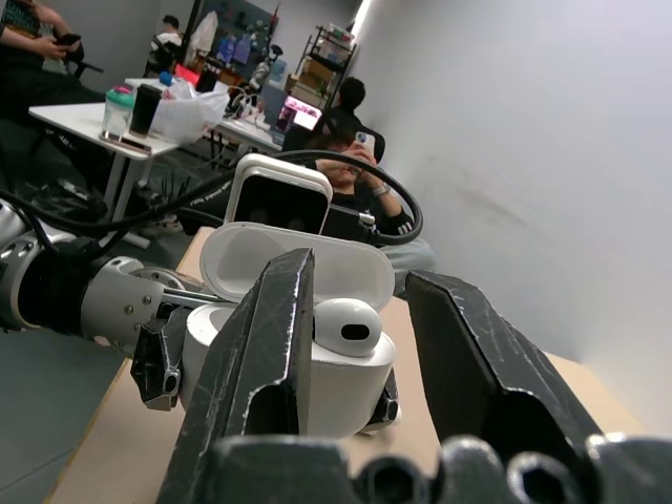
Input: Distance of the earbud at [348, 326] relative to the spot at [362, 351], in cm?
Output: 0.9 cm
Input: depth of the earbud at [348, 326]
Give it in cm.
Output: 13.3 cm
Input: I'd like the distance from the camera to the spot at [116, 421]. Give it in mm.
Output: 285 mm
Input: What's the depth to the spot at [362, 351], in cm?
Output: 13.2 cm
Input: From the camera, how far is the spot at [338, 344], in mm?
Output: 131 mm
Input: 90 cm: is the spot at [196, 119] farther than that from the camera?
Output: yes
